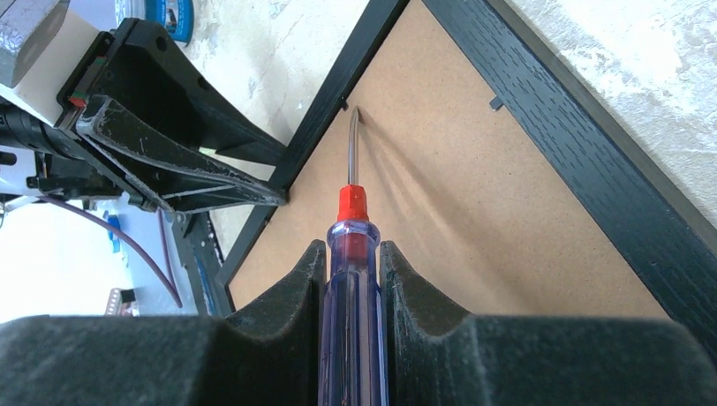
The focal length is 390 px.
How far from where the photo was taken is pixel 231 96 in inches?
15.08

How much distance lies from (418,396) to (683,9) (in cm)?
13.8

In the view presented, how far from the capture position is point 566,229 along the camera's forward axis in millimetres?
129

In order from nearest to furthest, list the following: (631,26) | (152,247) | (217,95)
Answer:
(631,26), (217,95), (152,247)

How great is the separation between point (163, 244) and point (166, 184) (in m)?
0.396

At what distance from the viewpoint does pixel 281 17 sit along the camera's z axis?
30.0 centimetres

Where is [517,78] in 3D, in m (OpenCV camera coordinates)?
(0.056, -0.043, 0.134)

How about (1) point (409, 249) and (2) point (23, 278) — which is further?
(2) point (23, 278)

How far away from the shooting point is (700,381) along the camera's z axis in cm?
3.1

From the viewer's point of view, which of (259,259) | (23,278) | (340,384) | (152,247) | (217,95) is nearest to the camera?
(340,384)

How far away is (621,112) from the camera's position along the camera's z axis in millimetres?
131

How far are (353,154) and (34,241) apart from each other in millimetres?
3241

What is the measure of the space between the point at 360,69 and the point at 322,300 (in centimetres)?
12.8

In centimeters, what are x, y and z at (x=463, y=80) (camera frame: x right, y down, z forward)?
(4.3, -5.0, 15.6)

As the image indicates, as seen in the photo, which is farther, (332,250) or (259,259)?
(259,259)

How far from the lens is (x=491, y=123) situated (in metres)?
0.148

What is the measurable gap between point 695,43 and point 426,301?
0.115 m

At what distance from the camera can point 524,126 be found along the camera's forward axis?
133 mm

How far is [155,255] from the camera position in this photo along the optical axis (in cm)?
65.2

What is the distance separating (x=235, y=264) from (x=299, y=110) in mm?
152

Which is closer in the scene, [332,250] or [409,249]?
[332,250]

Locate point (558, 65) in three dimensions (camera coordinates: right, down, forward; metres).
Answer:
(0.072, -0.049, 0.137)

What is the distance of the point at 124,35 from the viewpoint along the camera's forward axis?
0.206 metres
